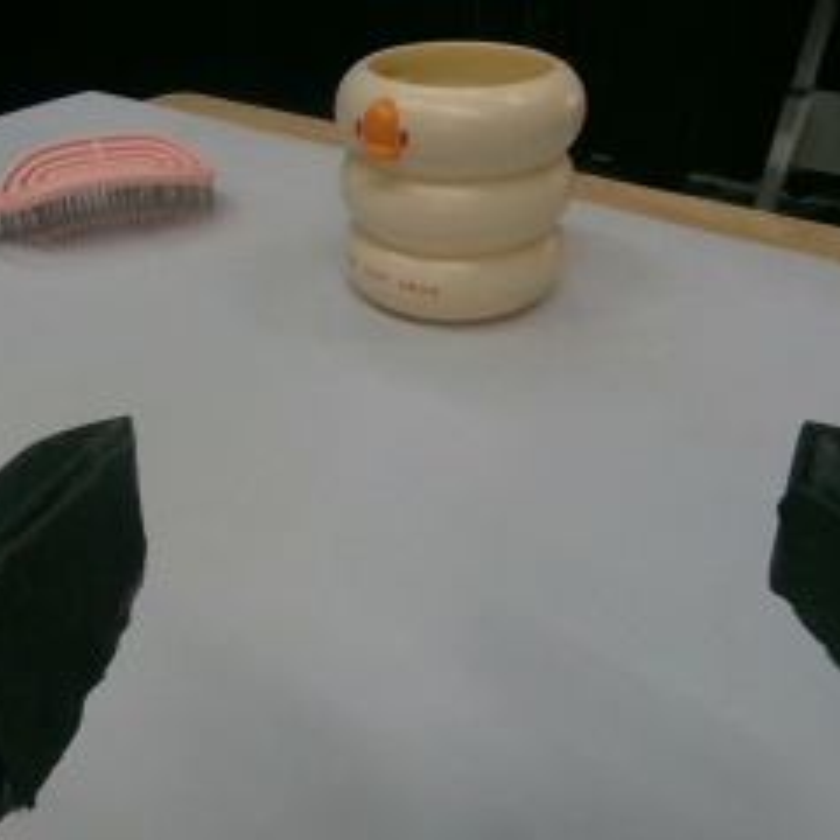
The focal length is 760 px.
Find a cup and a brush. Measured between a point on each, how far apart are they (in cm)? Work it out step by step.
Cup: at (456, 173), depth ≈ 29.0 cm
Brush: at (75, 187), depth ≈ 39.5 cm
Difference in the image plane ≈ 19.0 cm
Depth difference = 39.5 − 29.0 = 10.5 cm
Total distance = √(difference in the image plane² + depth difference²) = √(19.0² + 10.5²) = 21.7 cm
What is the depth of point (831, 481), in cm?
8.0
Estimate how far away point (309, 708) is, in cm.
18.9
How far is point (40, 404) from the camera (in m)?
0.294
